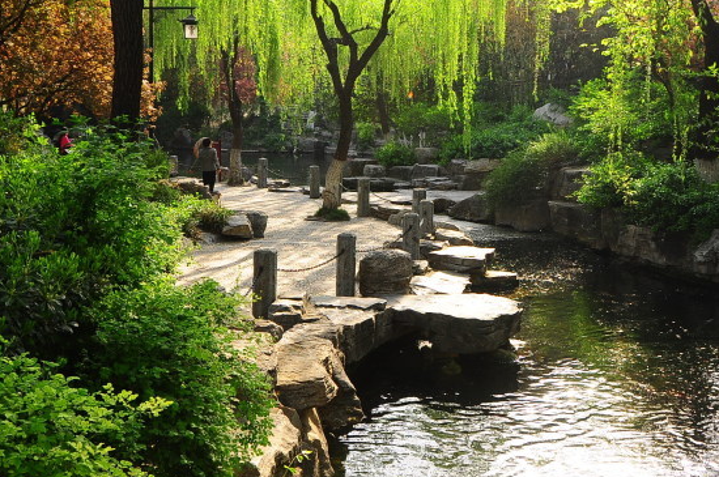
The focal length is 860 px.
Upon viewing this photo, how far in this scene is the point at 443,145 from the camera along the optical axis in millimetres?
29306

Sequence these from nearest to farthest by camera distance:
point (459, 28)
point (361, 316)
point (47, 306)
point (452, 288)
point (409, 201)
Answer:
point (47, 306)
point (361, 316)
point (452, 288)
point (459, 28)
point (409, 201)

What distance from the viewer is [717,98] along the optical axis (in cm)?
1473

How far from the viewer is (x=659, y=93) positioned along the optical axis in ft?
52.2

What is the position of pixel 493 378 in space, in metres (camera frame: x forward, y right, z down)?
(9.92, 1.53, 1.58)

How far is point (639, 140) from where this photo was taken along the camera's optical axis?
19.5 meters

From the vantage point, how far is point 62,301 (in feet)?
14.6

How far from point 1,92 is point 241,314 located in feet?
36.2

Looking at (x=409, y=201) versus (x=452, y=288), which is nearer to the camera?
(x=452, y=288)

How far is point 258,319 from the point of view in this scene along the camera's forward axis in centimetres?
853

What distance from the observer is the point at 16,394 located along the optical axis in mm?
3407

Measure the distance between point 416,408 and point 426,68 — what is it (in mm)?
20280

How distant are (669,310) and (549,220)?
7571 mm

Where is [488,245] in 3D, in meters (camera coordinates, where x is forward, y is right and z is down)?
(18.10, 2.71, 0.12)

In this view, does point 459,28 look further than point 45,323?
Yes

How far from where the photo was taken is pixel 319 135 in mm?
43543

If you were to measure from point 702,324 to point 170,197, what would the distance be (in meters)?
7.91

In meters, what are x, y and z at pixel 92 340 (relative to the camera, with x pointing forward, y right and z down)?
(4.52, -1.37, 0.52)

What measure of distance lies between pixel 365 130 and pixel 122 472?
32357 millimetres

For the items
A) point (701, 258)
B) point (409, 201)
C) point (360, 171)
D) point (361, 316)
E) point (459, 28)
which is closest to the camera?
point (361, 316)

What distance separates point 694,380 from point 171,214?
21.0 ft

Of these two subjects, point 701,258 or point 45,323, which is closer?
point 45,323

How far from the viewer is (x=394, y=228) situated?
17.1m
